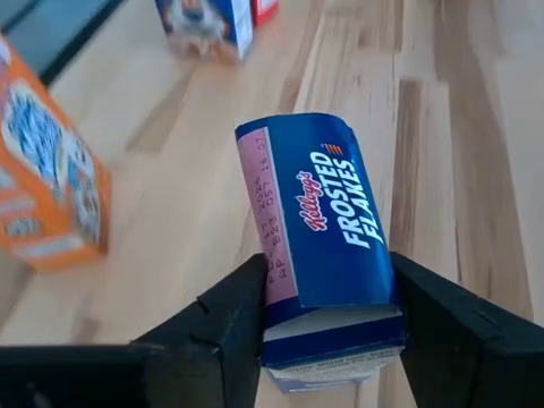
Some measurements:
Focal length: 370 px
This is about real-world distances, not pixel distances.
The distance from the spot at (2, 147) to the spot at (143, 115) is 6.4 inches.
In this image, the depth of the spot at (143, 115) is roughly 12.8 inches.
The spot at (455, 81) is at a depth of 13.0 inches.
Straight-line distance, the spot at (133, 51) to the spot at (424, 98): 11.4 inches.
